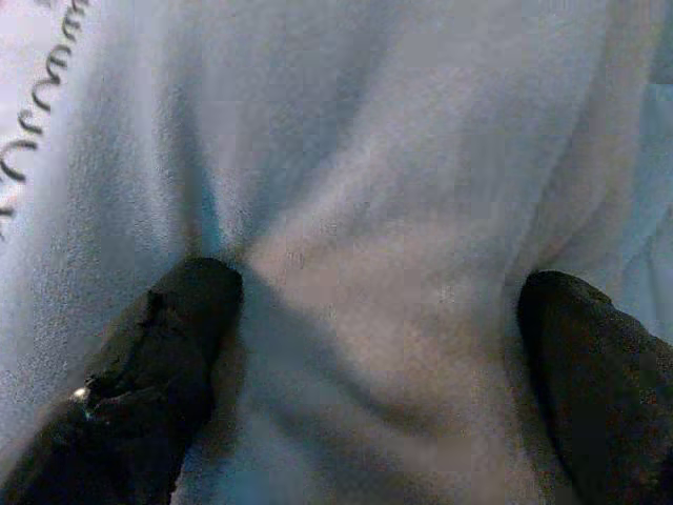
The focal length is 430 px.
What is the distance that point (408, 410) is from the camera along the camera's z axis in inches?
3.22

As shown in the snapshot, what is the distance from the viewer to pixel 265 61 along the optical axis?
0.08 m

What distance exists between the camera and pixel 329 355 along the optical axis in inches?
3.44

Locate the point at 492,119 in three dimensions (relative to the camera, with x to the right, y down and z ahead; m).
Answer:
(0.029, -0.024, 0.079)

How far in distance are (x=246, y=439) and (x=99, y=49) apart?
0.09m

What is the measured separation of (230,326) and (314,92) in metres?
0.05

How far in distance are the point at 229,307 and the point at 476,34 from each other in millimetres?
72

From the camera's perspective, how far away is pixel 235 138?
0.09 m

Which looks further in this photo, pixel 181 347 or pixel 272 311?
pixel 272 311

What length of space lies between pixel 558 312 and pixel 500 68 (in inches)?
1.87

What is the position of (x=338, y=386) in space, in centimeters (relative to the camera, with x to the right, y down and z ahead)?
(0.0, 2.8, 8.6)

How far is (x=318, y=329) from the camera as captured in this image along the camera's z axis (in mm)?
89

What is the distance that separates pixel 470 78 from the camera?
0.260ft

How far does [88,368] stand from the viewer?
6.1cm

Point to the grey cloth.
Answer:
(368, 157)

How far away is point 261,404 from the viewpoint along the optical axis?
3.46 inches
